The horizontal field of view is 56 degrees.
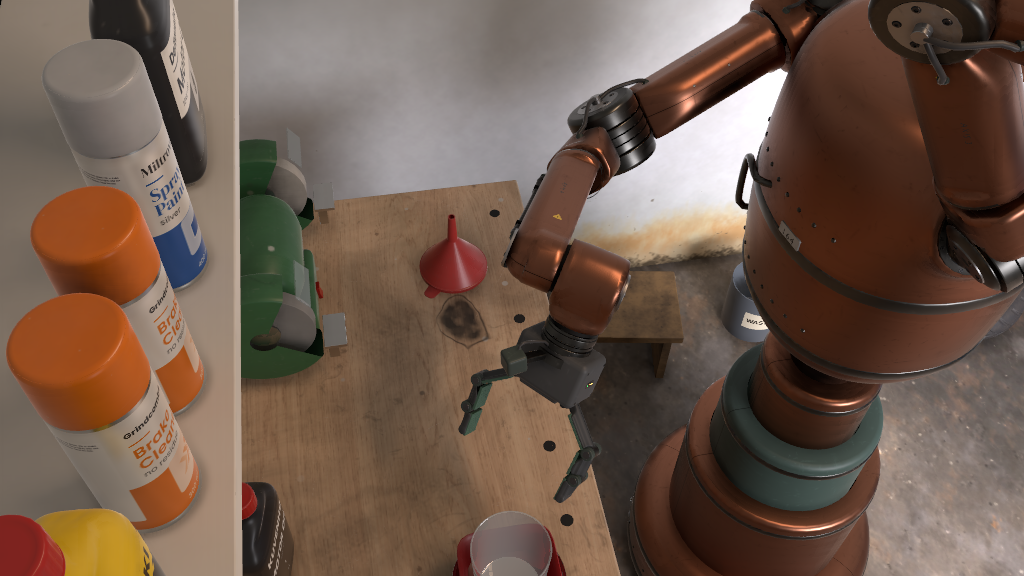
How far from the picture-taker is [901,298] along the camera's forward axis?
124.2cm

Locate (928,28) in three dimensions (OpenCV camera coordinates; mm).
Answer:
(347, -216, 806)

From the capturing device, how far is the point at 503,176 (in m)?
2.43

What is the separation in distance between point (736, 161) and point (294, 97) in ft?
3.78

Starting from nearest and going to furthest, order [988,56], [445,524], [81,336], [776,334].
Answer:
[81,336] → [988,56] → [445,524] → [776,334]

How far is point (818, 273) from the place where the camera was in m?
1.28

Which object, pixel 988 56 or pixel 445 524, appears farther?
pixel 445 524

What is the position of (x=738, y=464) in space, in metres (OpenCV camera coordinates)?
(0.424, 0.330, 1.808)

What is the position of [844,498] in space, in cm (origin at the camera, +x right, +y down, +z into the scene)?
(63.2, 40.0, 183.9)

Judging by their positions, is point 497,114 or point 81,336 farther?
point 497,114

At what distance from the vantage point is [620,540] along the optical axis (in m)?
2.27

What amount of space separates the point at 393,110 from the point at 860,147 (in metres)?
1.28

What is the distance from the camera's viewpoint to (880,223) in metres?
1.17

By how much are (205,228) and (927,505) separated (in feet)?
6.81

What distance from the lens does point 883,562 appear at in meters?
2.25

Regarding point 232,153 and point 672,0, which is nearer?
point 232,153

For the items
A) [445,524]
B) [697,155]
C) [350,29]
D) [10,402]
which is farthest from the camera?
[697,155]

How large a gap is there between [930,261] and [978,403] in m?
1.59

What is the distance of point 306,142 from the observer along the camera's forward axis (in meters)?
2.23

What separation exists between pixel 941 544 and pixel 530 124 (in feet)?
4.57

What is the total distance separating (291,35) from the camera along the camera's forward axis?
2006 mm

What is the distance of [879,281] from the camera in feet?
4.04

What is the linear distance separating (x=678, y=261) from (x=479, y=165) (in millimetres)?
754
